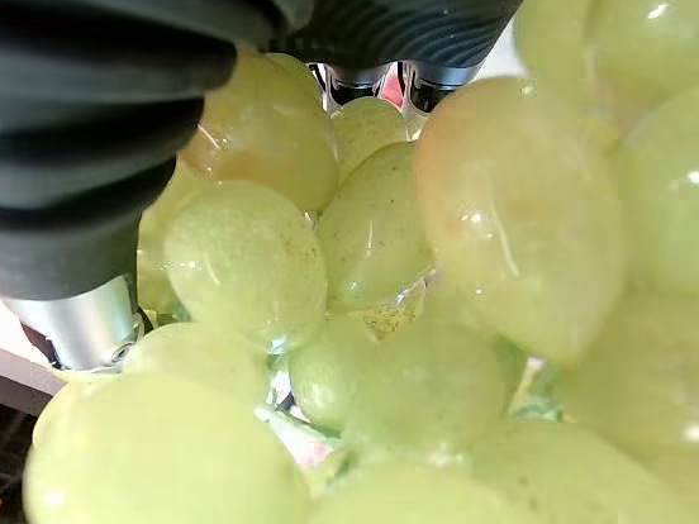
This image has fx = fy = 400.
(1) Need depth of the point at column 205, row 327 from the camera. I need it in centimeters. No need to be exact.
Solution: Roughly 6 cm.
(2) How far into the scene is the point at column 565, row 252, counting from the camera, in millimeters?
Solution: The depth is 64 mm.
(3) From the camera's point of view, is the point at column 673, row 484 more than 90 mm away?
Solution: no
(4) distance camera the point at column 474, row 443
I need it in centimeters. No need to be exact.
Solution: Close to 6 cm.
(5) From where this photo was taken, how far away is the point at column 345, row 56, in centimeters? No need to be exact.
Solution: Estimated at 9 cm.
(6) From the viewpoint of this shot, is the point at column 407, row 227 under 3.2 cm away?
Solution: no
